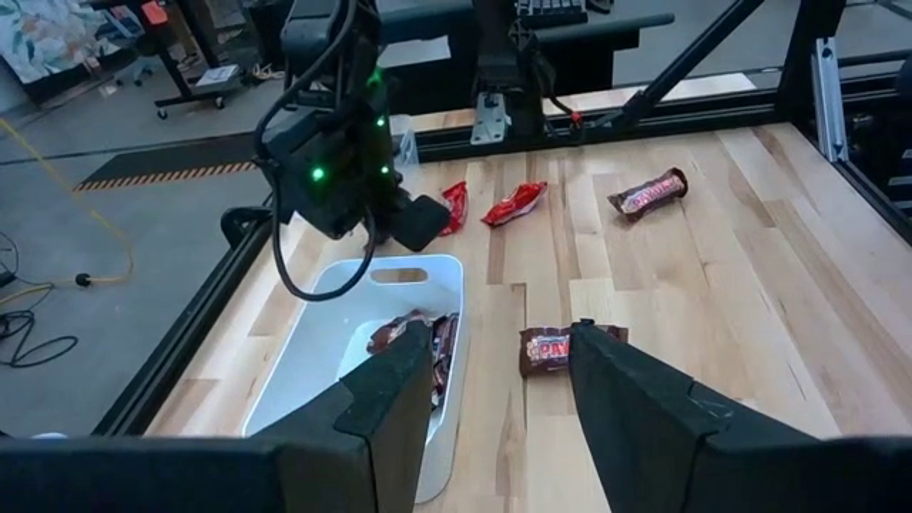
Q: gripper pushed 50 centimeters where it points... still short of the white tray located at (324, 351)? (yes/no)
A: no
Q: The white tray, relative to the gripper: left side or right side? Tell me briefly.
A: Left, no doubt.
